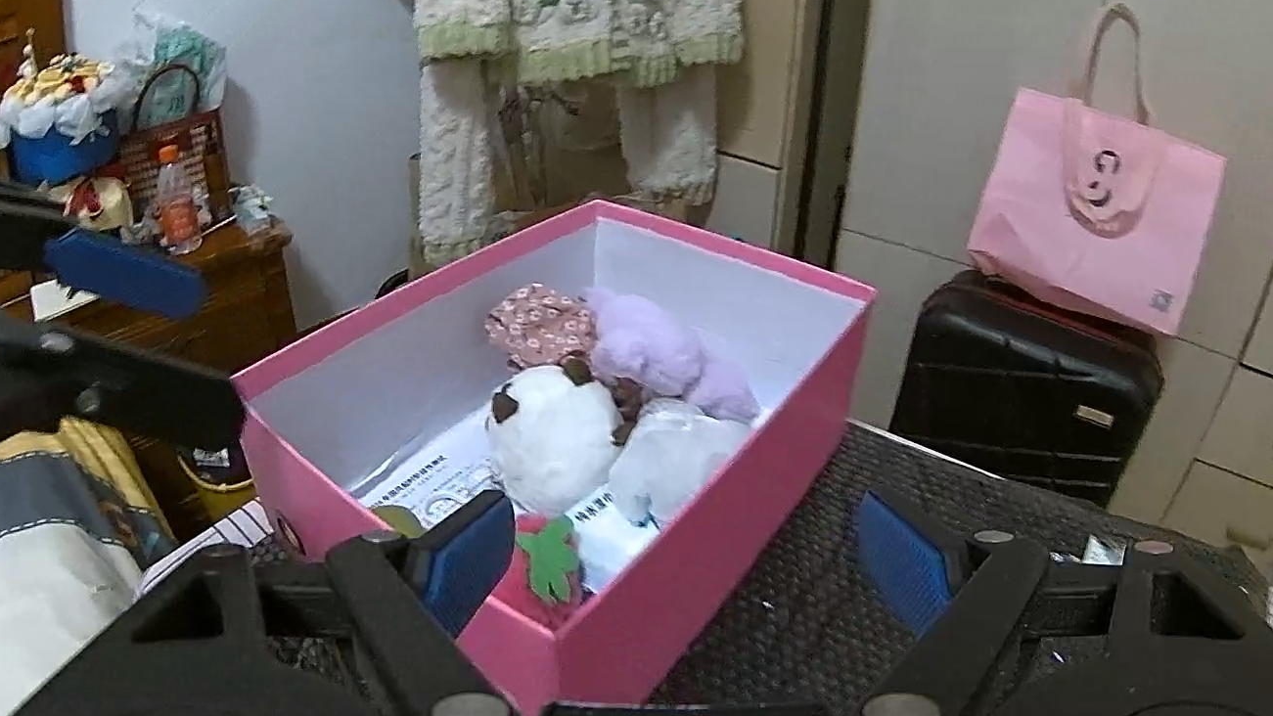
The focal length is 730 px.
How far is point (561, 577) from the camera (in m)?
0.30
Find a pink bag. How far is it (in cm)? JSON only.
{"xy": [1094, 214], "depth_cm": 84.2}
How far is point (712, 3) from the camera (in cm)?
111.3
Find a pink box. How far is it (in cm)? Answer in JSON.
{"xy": [403, 369], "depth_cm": 38.2}
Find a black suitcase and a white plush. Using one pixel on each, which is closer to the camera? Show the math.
Black suitcase: pixel (1028, 391), depth ≈ 88.2 cm
White plush: pixel (556, 453), depth ≈ 35.7 cm
Compare the depths: 35.7 < 88.2
Closer: white plush
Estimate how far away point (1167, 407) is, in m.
0.98
